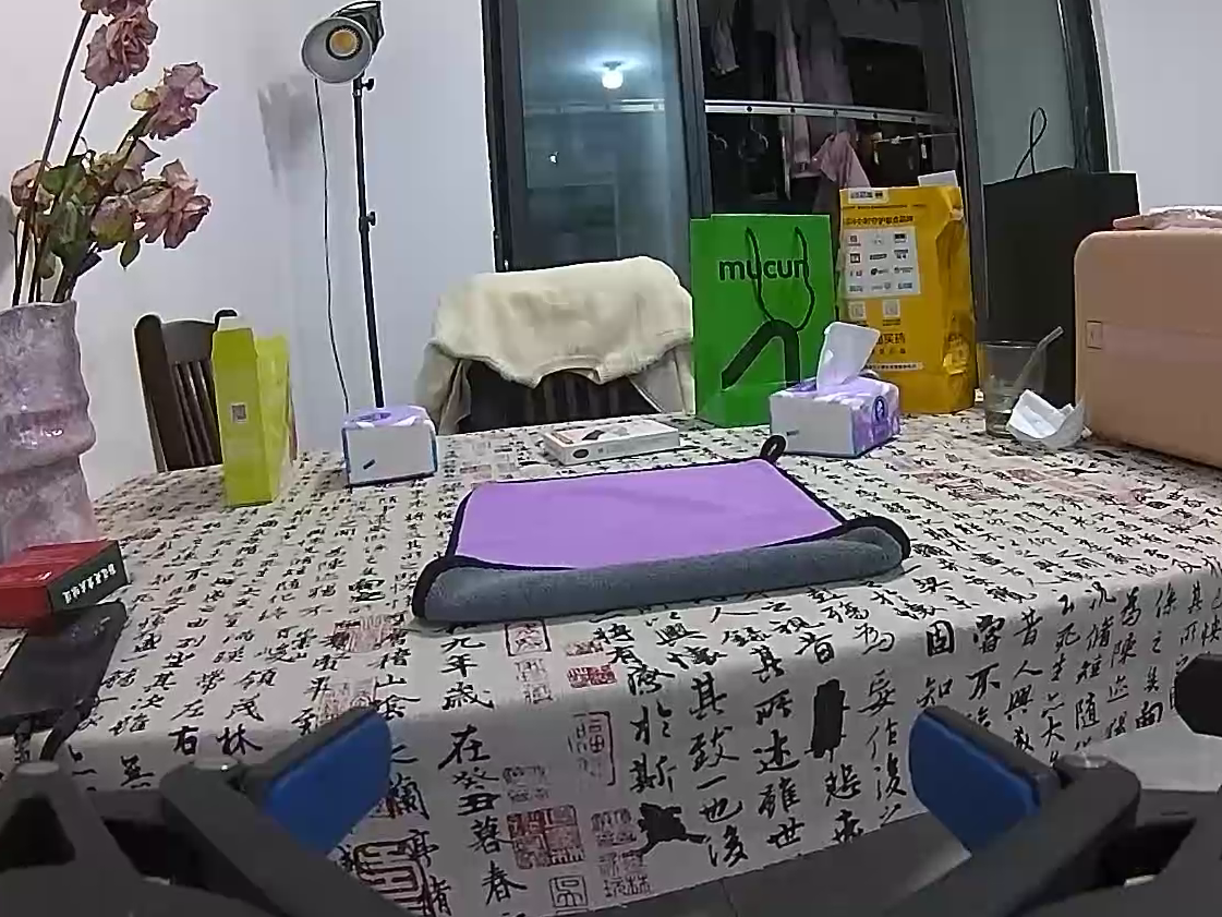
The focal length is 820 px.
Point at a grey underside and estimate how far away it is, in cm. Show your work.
Pixel: (466, 595)
Edge pixels: (426, 599), (903, 551)
Apparent span = √((903 - 426)² + (599 - 551)²) = 479 px
True span ≈ 28.2 cm
Distance from the camera = focal length · true span / apparent span = 820 · 28.2 / 479 = 48.3 cm
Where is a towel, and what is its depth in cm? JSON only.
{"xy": [611, 320], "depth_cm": 179.9}
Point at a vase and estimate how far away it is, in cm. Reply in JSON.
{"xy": [29, 429], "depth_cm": 56.8}
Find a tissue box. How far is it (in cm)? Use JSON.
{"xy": [386, 443], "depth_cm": 81.8}
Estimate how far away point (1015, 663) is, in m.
0.421
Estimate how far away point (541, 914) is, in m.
0.376
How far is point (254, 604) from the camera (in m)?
0.496
